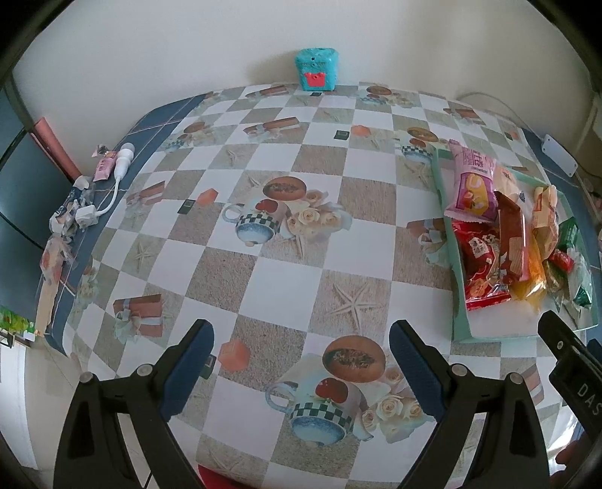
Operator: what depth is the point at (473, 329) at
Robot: Estimated at 0.16 m.
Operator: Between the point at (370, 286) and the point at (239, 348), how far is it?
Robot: roughly 0.13 m
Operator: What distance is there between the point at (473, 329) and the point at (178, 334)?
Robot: Around 0.29 m.
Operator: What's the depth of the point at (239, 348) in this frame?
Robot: 0.19 m or so.
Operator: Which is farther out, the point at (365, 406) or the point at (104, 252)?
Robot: I think the point at (104, 252).
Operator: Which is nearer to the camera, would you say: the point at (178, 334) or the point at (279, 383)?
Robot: The point at (279, 383) sits closer.
